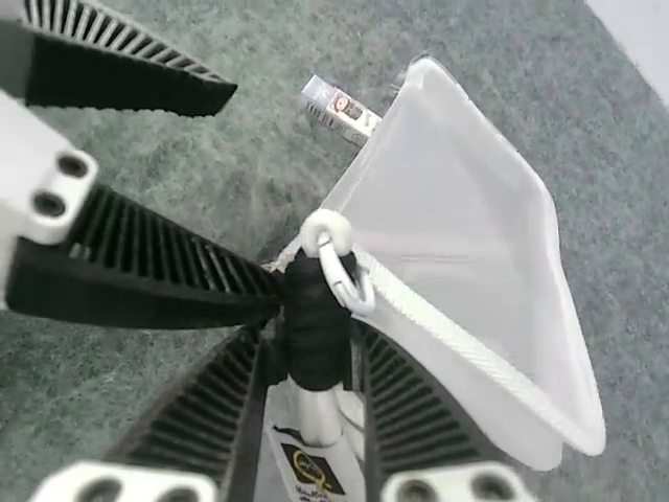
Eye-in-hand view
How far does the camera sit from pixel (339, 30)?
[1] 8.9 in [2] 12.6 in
[2]
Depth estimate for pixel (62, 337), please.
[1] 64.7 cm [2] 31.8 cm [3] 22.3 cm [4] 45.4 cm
[3]
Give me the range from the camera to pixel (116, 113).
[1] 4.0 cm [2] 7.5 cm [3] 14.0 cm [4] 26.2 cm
[4]
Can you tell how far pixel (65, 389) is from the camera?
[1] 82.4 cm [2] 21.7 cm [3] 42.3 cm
[2]
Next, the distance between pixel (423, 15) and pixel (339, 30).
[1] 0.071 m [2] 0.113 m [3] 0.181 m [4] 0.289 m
[1]
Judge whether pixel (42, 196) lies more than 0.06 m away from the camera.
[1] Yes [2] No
[1]
